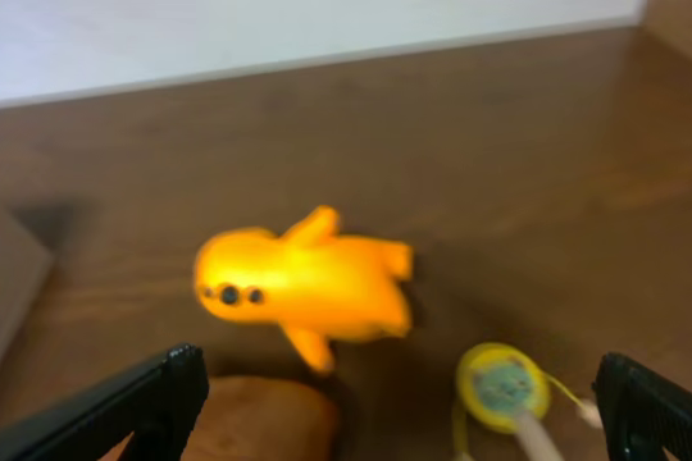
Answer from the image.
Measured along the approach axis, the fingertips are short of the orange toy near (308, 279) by 13.8 cm.
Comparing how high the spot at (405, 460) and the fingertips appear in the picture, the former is lower.
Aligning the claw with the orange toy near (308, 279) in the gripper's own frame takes 5.3 cm left and 5.7 cm down.
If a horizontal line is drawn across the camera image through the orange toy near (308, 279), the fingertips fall below it.
